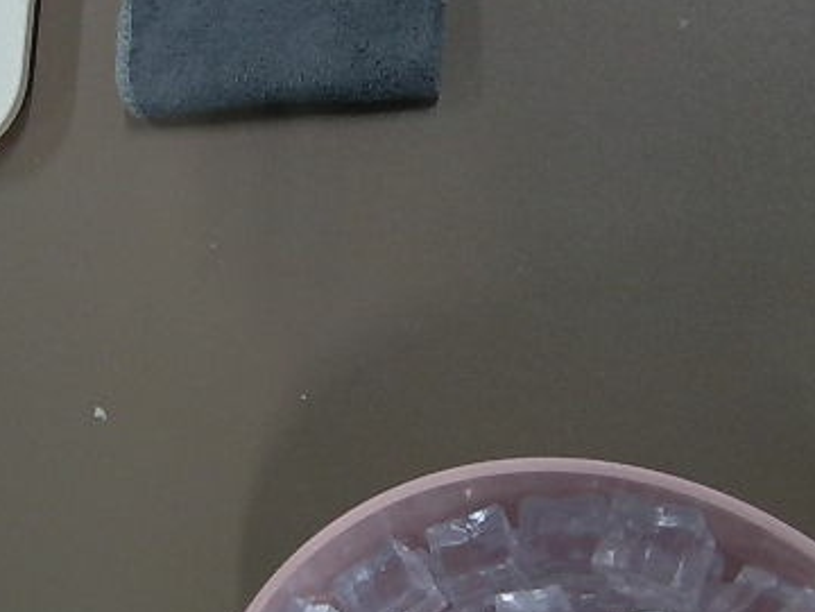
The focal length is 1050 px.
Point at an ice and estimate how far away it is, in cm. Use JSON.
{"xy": [657, 551], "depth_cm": 27.7}
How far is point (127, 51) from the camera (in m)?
0.40
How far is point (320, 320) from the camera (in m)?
0.38
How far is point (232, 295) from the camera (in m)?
0.40
